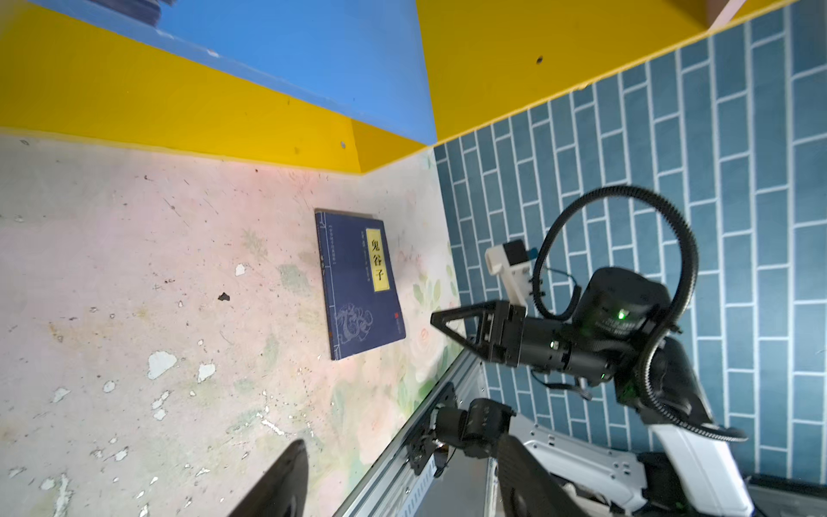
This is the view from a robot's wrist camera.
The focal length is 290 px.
<question>Which way is the navy book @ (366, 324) from the fingertips, left or right, and how far? Reply in plain English.</question>
<answer>Compared with the fingertips, the navy book sits off to the side by 5.5 cm to the left.</answer>
<question>21 cm forward along the gripper axis — would that still leave it short of the navy book? Reply YES or NO.</question>
<answer>YES</answer>
